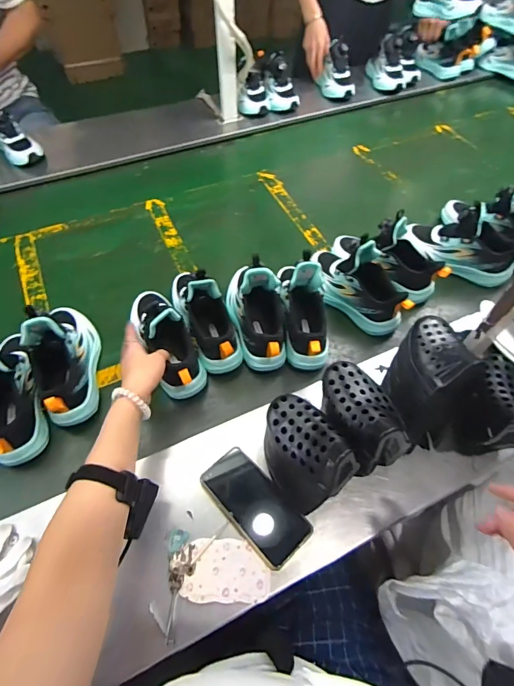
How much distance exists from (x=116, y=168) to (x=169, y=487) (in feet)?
2.73

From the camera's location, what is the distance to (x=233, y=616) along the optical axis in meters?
0.47

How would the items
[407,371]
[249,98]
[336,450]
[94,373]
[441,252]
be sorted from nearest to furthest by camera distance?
[336,450] → [407,371] → [94,373] → [441,252] → [249,98]

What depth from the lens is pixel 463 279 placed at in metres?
0.77

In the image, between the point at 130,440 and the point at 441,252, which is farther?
the point at 441,252

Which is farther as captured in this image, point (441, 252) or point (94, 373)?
point (441, 252)

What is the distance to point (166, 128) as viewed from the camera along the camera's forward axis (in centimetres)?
146.1

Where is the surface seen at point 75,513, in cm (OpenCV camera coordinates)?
(-18.6, 17.5, 39.5)

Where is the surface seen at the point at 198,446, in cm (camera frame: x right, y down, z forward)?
(-11.1, 19.7, 73.4)

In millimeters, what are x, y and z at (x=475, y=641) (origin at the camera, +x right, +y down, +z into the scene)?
(293, 401, 517)

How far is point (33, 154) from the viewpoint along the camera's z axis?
0.94m

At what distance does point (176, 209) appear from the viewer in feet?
3.02

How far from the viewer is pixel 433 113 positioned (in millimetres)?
1295

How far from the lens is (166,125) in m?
1.46

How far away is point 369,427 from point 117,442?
0.30 metres

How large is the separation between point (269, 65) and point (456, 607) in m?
1.30

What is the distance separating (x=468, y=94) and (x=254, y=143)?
0.83 meters

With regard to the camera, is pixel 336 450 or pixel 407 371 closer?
pixel 336 450

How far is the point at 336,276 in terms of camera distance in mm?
731

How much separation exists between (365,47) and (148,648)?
161.8 centimetres

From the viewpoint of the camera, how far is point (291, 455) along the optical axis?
1.542 feet

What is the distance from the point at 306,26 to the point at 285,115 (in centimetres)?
28.5

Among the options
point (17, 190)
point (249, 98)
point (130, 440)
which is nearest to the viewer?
point (130, 440)
